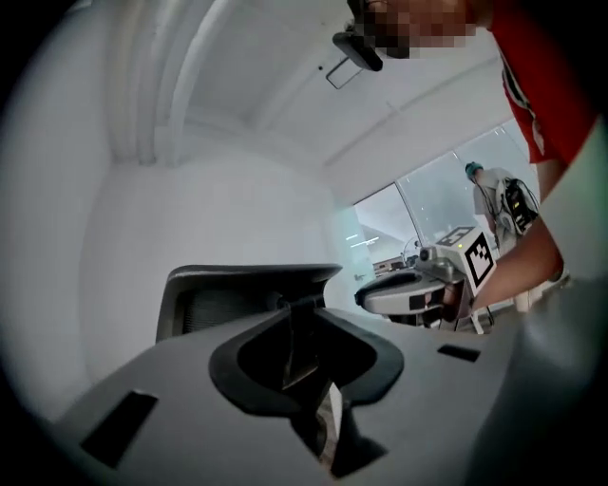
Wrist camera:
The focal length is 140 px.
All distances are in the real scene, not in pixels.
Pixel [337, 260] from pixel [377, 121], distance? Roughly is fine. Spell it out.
two hundred sixty-eight centimetres
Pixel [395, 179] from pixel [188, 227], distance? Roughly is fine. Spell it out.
two hundred ninety-seven centimetres
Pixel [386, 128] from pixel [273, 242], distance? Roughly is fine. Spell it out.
two hundred eighty-six centimetres
